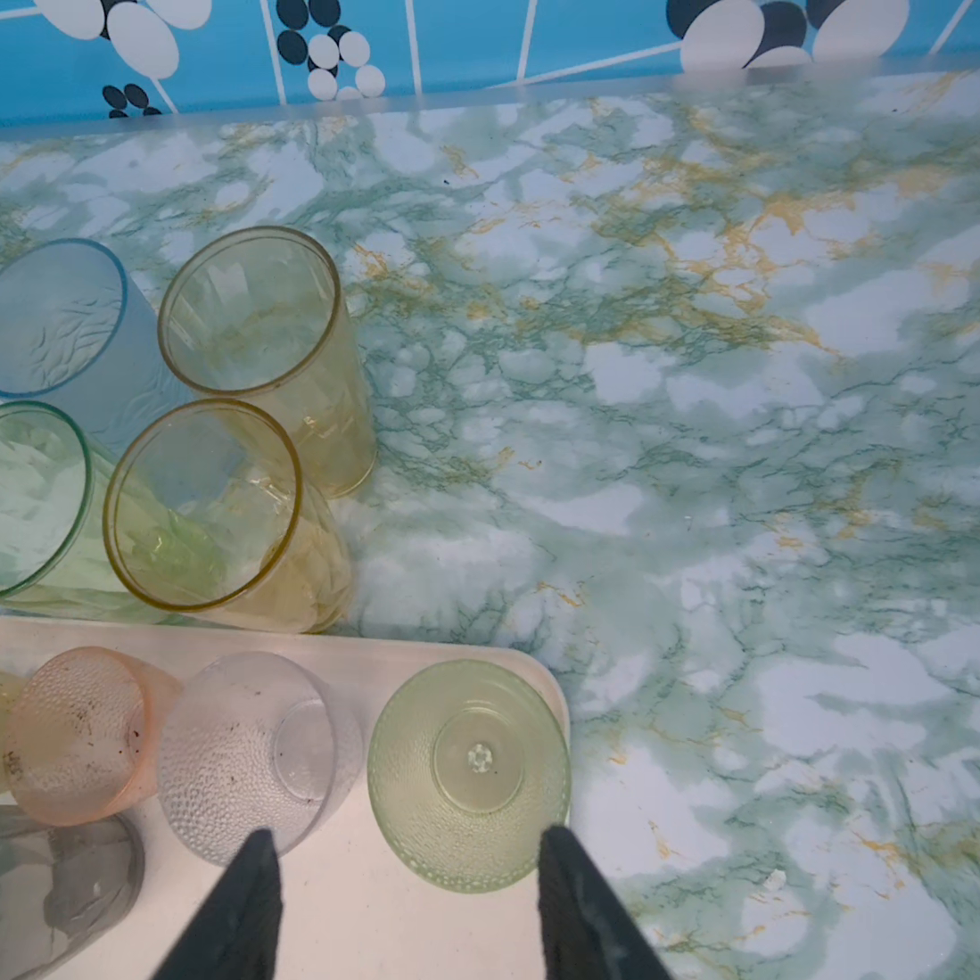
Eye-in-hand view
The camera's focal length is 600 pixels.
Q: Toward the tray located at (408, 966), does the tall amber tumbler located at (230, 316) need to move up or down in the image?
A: Down
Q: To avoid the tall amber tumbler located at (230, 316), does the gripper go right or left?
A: Right
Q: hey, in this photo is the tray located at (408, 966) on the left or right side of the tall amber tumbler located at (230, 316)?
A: Right
